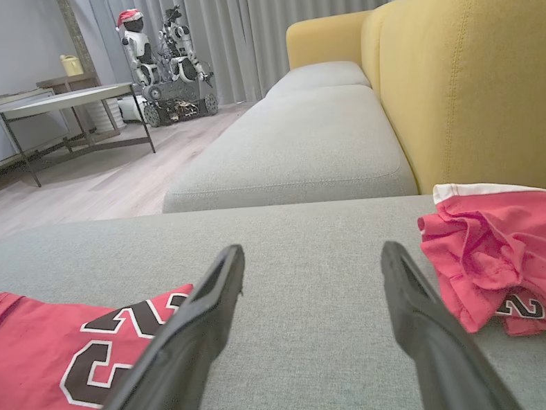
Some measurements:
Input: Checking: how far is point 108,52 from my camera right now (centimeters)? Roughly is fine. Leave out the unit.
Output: 392
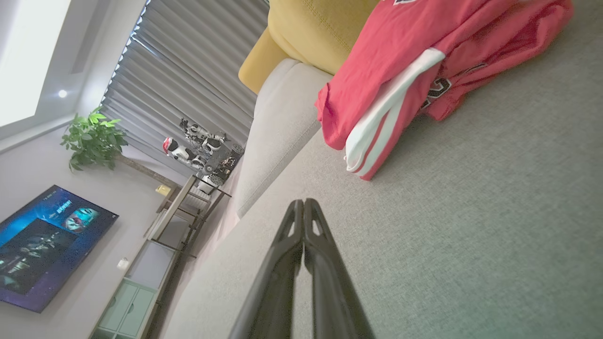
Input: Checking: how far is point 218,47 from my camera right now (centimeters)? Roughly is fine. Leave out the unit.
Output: 331
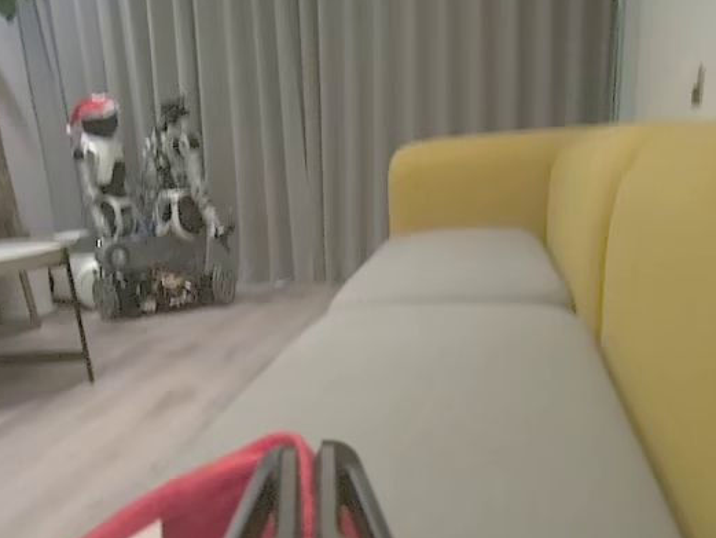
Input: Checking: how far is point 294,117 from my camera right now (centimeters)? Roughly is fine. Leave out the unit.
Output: 373
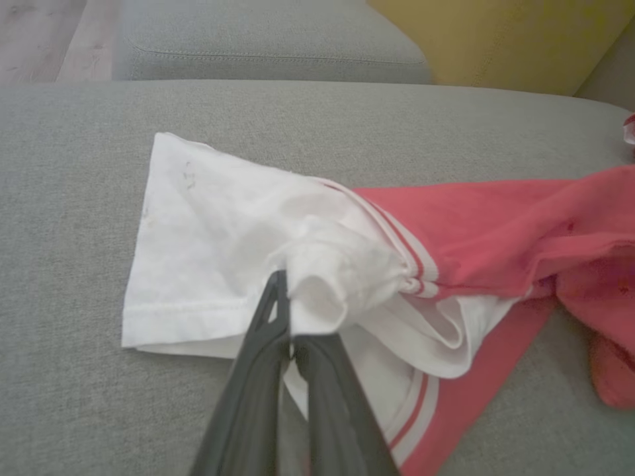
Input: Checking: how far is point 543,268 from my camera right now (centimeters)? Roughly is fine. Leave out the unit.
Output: 15
